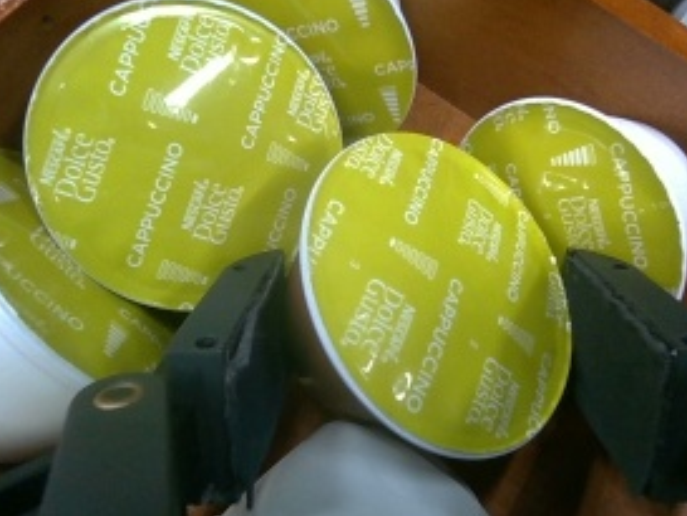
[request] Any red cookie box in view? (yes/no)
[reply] No.
[request] What's the z-distance of point 84,149 from the camera? Use cm.
[reply] 8.7 cm.
[request] Find the depth of point 318,509. Use cm.
[reply] 7.2 cm.
[request] Find the gripped capsule and give the pixel. It may not be in the frame, in which case answer "can't see it".
[reply] 431,290
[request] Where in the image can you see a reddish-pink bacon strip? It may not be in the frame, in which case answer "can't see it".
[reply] can't see it
